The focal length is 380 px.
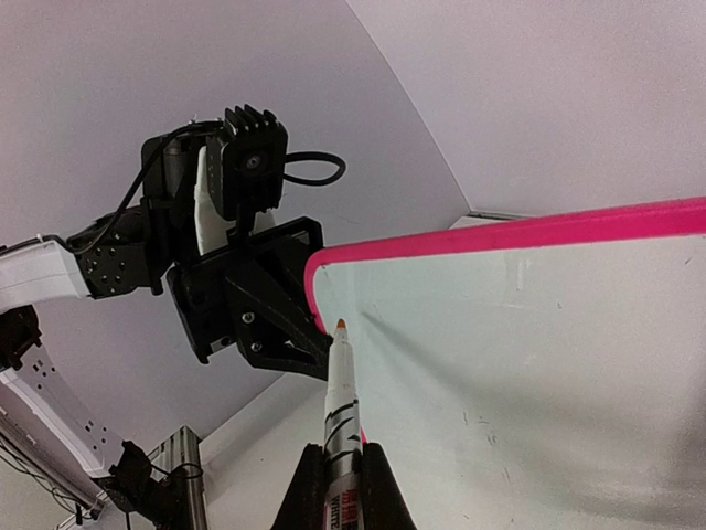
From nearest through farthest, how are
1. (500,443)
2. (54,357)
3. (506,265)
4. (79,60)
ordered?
(506,265) → (500,443) → (79,60) → (54,357)

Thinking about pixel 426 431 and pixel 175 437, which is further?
pixel 175 437

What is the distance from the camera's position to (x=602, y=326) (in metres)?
0.07

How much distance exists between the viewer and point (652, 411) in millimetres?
68

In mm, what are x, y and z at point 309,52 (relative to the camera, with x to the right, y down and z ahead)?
(-66, -398, 632)

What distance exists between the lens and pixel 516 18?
0.41 m

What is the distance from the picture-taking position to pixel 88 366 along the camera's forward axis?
56.0cm

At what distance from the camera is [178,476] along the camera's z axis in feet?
1.76

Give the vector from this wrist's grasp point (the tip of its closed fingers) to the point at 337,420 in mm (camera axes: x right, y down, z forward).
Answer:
(-4, -9, 5)

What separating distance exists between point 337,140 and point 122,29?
1.478 feet

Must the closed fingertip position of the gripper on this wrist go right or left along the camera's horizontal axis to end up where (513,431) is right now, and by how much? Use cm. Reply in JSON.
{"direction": "right", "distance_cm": 5.4}

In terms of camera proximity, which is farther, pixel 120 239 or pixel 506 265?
pixel 120 239

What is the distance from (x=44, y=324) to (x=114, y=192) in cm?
26.6

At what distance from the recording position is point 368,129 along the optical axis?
70.5cm

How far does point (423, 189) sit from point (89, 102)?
659 mm

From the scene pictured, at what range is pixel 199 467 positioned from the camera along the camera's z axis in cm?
55.7

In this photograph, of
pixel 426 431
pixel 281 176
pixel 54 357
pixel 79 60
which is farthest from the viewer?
pixel 54 357

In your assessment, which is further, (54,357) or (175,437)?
(175,437)

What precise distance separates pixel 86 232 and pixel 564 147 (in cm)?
61.1

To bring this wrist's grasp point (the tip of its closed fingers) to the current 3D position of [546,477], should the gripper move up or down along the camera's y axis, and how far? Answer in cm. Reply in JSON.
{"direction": "down", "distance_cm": 2.1}

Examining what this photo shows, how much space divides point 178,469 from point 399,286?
628 mm

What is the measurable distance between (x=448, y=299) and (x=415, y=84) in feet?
2.26

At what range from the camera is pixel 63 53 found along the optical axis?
17.88 inches

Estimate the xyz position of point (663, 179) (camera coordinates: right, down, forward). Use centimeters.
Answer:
(41.5, -11.3, 36.5)

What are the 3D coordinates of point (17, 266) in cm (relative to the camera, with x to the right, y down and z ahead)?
(-30.9, 0.1, 26.6)

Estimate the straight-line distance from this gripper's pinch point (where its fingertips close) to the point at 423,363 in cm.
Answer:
5.0

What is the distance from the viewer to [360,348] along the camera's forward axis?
0.541 ft
